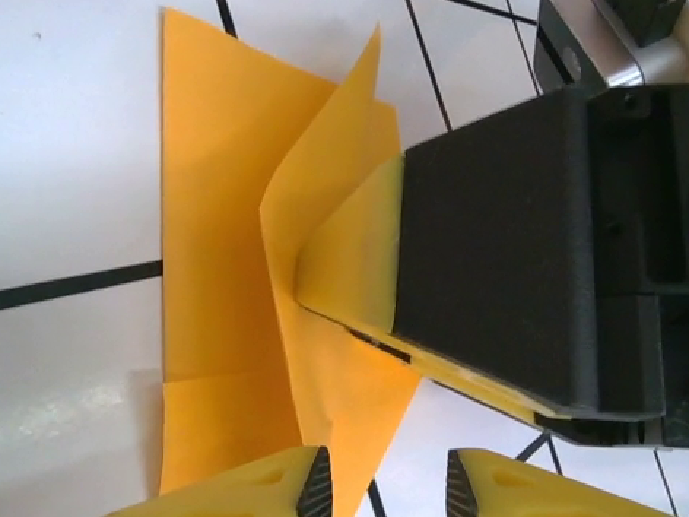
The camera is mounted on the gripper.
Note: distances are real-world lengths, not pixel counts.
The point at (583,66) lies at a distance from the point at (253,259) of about 11 centimetres.
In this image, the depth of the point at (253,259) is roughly 16 centimetres.
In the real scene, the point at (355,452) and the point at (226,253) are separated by 7 centimetres, point to point.
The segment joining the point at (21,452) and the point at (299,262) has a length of 7 centimetres.
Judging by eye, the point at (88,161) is 13 centimetres from the camera.
